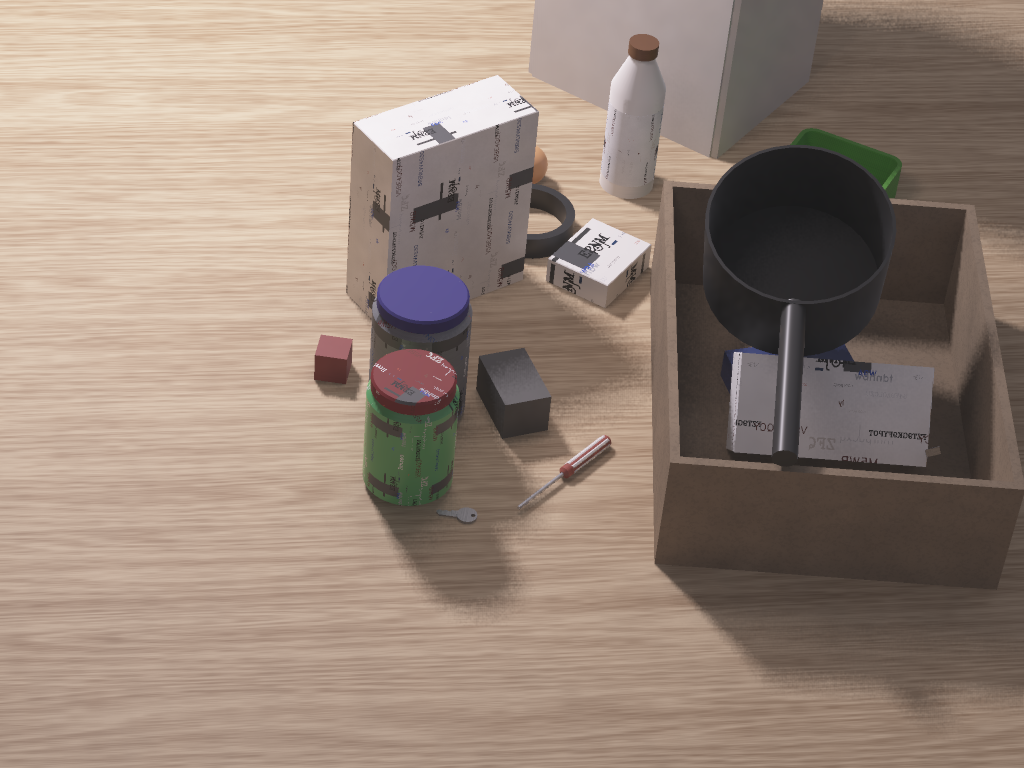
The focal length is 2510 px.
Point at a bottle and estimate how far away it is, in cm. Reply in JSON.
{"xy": [634, 122], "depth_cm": 251.6}
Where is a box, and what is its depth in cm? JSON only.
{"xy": [442, 189], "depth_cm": 231.8}
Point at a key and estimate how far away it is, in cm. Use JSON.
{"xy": [460, 515], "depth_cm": 220.2}
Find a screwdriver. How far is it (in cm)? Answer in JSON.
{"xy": [575, 464], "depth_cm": 225.1}
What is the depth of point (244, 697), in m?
2.03
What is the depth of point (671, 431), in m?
2.13
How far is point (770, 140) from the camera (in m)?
2.68
